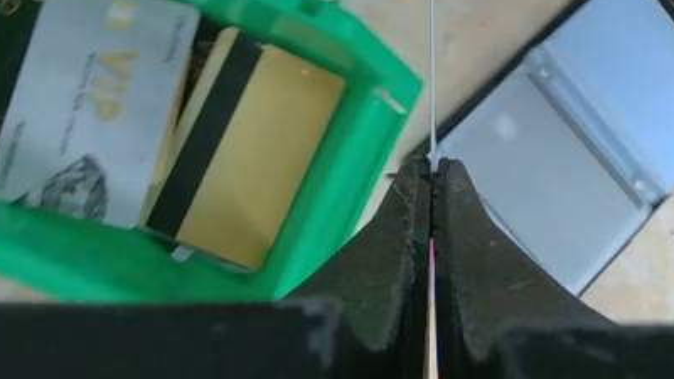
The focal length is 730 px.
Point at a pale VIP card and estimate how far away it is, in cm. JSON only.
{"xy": [88, 125], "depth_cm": 26.2}
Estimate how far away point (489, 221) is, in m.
0.110
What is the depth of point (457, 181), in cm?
13.4
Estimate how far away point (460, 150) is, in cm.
32.3
